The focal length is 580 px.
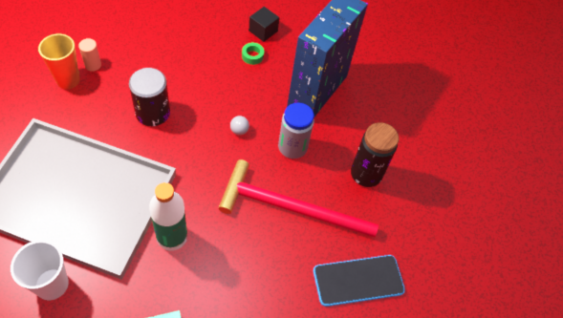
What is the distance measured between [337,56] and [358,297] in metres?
0.460

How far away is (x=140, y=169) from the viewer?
1153 millimetres

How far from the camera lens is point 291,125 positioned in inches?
43.46

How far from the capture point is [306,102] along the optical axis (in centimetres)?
120.9

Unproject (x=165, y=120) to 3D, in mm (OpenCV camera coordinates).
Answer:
(-244, -81, 1216)

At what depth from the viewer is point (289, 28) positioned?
1389 millimetres

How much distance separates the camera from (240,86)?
4.219 feet

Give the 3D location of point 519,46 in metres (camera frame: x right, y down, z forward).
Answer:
(0.574, -0.273, 1.421)

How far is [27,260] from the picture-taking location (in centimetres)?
97.2

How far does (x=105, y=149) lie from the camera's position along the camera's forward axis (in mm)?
1158

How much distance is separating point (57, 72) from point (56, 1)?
0.287m

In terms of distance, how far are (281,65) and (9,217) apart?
0.655 meters

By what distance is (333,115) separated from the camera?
1.267 metres

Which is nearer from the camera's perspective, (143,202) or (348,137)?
(143,202)

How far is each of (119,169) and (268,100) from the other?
0.352 metres

